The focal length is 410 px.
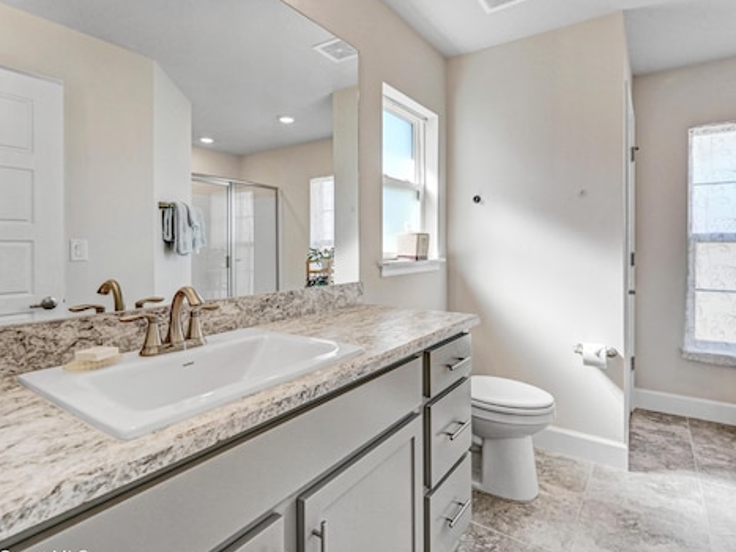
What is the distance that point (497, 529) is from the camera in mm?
1745

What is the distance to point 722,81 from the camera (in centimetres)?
257

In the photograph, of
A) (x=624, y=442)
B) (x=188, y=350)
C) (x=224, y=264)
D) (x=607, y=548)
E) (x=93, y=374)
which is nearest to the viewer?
(x=93, y=374)

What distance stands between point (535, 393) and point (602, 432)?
0.61 meters

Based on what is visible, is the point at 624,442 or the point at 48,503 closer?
the point at 48,503

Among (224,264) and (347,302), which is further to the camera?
(347,302)

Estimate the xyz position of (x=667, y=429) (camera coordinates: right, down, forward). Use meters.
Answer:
(1.90, 0.96, 2.60)

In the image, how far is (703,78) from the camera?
262 cm

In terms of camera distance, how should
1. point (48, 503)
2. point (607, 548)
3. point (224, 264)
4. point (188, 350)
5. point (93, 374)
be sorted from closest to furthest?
1. point (48, 503)
2. point (93, 374)
3. point (188, 350)
4. point (224, 264)
5. point (607, 548)

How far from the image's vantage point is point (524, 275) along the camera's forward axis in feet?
7.98

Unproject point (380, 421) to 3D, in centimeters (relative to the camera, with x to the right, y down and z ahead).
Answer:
(3, 36, 106)

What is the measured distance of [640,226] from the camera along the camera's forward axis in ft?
9.45

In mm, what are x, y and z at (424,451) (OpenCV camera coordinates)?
(176, 533, 1288)

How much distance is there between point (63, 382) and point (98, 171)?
51cm

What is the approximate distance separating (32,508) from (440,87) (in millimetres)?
2672

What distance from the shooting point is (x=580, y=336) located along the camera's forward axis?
7.41ft

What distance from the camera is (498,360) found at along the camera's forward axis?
2.56 m

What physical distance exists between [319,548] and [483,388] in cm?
133

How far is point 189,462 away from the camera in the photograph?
653 millimetres

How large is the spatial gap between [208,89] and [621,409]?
240cm

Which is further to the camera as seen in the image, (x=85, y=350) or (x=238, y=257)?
(x=238, y=257)

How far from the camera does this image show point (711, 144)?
2629 millimetres

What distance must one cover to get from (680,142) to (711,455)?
198 cm
